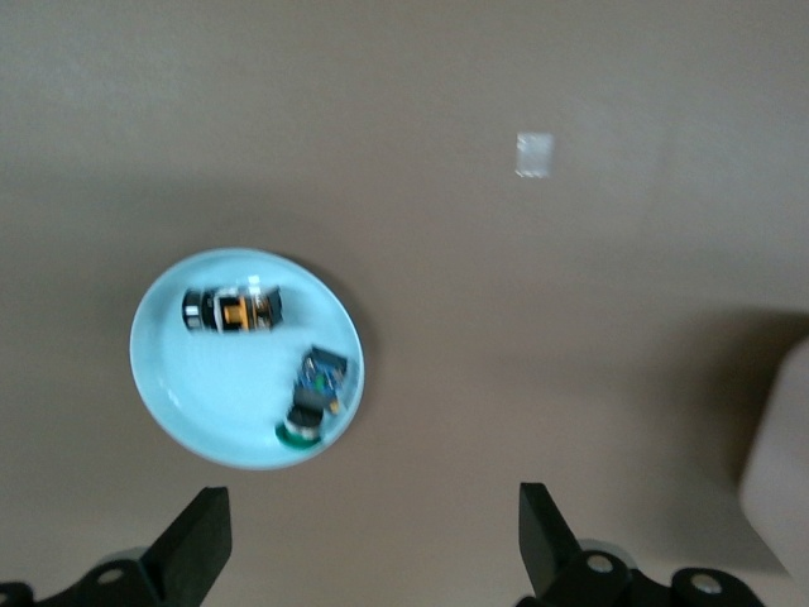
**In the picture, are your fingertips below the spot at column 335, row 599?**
no

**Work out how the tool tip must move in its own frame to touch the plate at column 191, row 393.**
left by 0.173 m / down by 0.031 m / forward by 0.245 m

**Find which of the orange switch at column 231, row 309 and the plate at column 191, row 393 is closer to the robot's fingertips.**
the orange switch

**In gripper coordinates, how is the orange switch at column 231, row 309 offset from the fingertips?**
left by 0.120 m / up by 0.045 m / forward by 0.200 m

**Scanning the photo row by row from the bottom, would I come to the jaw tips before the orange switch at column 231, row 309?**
yes

